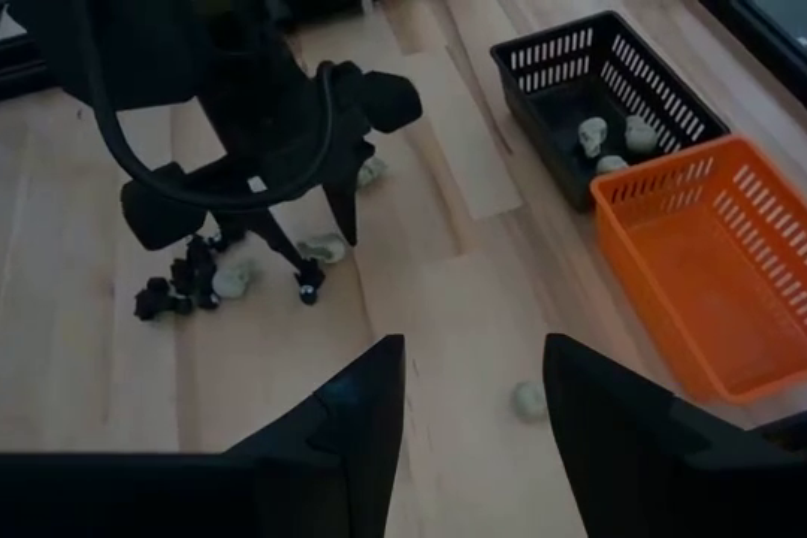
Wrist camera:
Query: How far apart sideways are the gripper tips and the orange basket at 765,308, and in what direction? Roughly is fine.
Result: right 213 mm
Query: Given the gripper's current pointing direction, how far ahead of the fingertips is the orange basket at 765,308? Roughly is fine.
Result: 192 mm
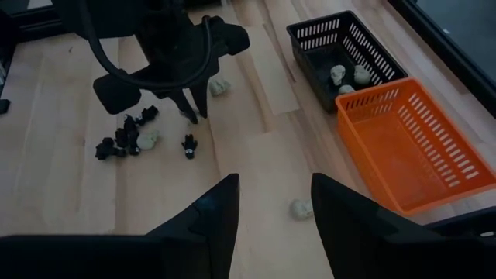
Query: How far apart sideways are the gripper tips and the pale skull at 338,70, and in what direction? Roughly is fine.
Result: right 123 mm
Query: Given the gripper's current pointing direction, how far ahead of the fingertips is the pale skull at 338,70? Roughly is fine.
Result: 296 mm
